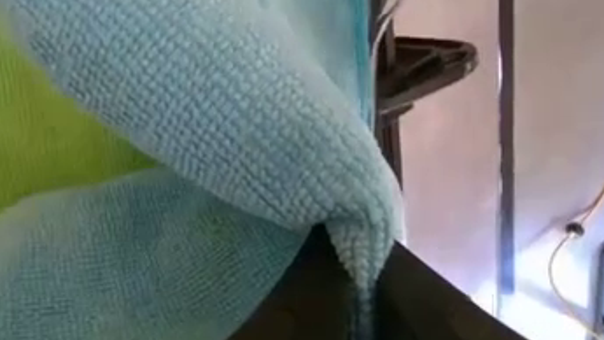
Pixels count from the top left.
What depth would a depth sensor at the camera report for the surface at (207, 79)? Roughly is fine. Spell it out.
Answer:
ten centimetres
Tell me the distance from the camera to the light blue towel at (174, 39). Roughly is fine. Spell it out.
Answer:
nine centimetres
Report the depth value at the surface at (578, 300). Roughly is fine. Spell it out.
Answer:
two hundred thirty-six centimetres
